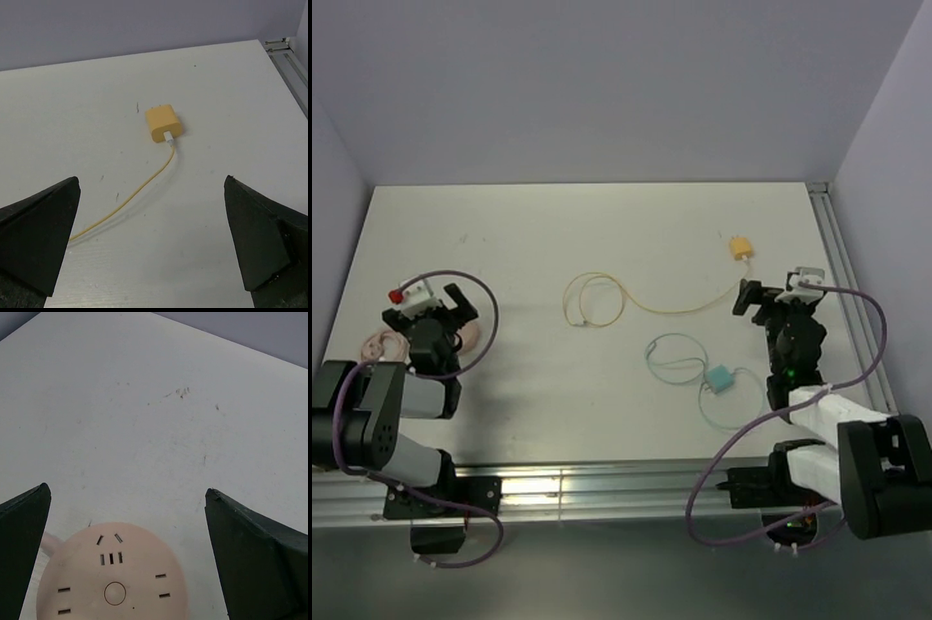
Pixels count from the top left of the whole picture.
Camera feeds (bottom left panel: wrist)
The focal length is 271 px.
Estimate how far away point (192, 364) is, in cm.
39.3
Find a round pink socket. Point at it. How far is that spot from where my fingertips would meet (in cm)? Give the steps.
Where the fingertips would meet: pixel (127, 494), depth ≈ 14.9 cm
Round pink socket: pixel (113, 580), depth ≈ 18.2 cm
Forward = object depth − fingertip depth = 18.2 − 14.9 = 3.3 cm
Right of the fingertips ≈ -1.0 cm
Down from the fingertips ≈ 6.3 cm
Straight-line distance = √(forward² + right² + down²) = √(3.3² + (-1.0)² + 6.3²) = 7.2 cm
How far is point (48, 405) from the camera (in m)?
0.303
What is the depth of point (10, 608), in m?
0.105
